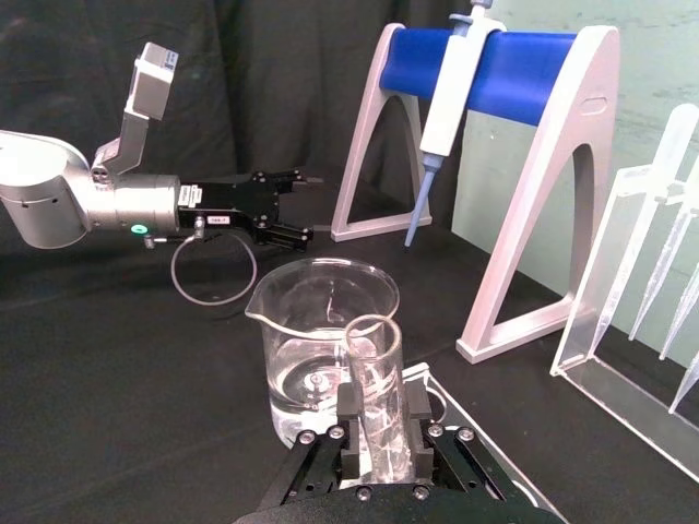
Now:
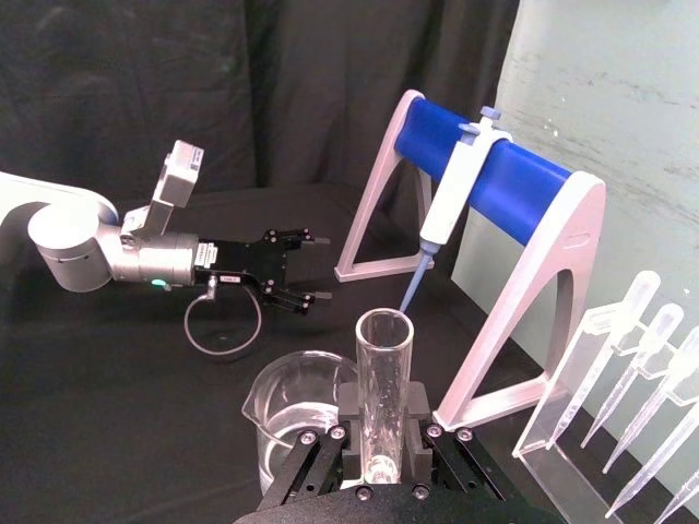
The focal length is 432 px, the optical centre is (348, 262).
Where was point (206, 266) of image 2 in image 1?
[191, 206]
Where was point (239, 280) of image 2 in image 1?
[229, 220]
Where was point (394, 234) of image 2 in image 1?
[385, 202]
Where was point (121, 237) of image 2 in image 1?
[93, 173]
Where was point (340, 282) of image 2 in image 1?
[336, 241]
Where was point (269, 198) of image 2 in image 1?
hidden
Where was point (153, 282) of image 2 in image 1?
[133, 229]
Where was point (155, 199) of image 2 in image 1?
[127, 111]
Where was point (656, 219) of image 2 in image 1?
[652, 148]
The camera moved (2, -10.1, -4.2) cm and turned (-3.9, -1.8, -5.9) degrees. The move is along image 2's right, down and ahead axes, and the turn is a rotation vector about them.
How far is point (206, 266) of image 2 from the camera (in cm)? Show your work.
In image 1: (191, 206)
Lens distortion: small
With the camera's turn undone = (191, 206) rotated by (3.9, 1.8, 5.9) degrees = (212, 161)
Disparity in y = 161 - 266 = -105 px
Pixels from centre = 161 - 262 = -101 px
Depth = (focal length * move down - pixels from centre * move ahead) / disparity = (432 * (-10.1) - (-101) * (-4.2)) / (-105) = (-4363.2 - 424.2) / (-105) = -4787.4 / (-105) = 45.6 cm
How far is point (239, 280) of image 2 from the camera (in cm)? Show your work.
In image 1: (229, 220)
Lens distortion: small
With the camera's turn undone = (229, 220) rotated by (3.9, 1.8, 5.9) degrees = (249, 179)
Disparity in y = 179 - 280 = -101 px
Pixels from centre = 179 - 262 = -83 px
Depth = (focal length * move down - pixels from centre * move ahead) / disparity = (432 * (-10.1) - (-83) * (-4.2)) / (-101) = (-4363.2 - 348.6) / (-101) = -4711.8 / (-101) = 46.7 cm
